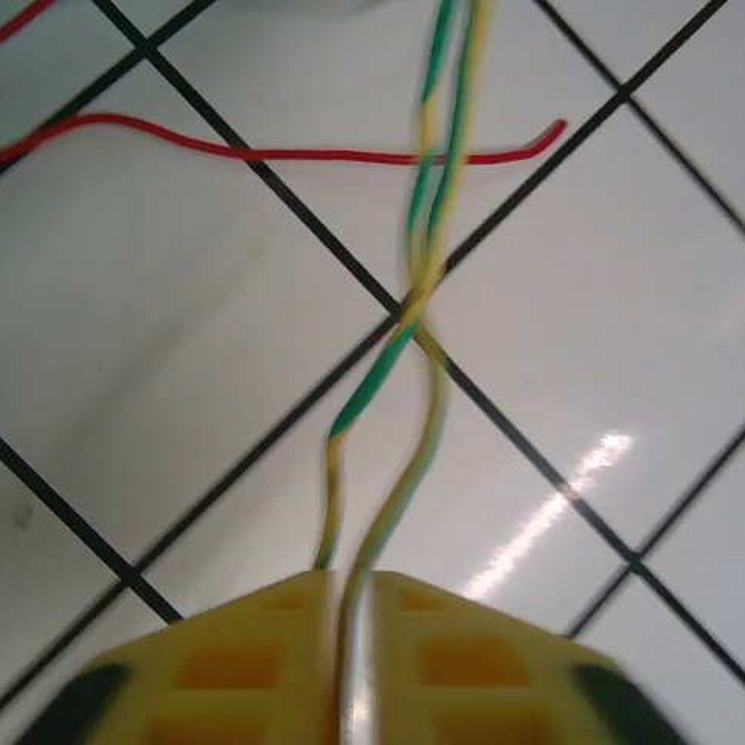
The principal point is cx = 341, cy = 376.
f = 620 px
Suppose the fingertips of the gripper sit at the origin. Along the camera axes, x forward, y left, z up, where is the tile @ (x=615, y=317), in centimeters? -> (8.8, -8.0, 5.2)
